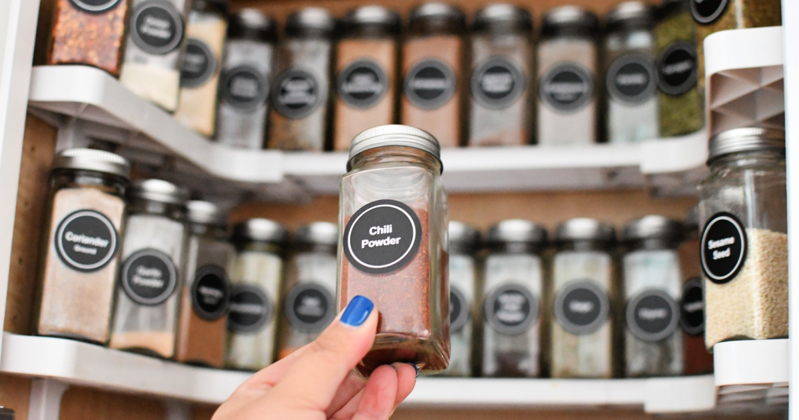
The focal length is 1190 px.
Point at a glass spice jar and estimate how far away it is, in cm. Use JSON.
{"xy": [398, 245], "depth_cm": 52.6}
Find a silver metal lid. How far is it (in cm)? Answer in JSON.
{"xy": [394, 140], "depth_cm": 55.1}
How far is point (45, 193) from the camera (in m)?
0.683
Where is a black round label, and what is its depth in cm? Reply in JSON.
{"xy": [382, 237], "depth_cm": 52.9}
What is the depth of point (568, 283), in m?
0.748
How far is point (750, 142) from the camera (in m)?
0.628
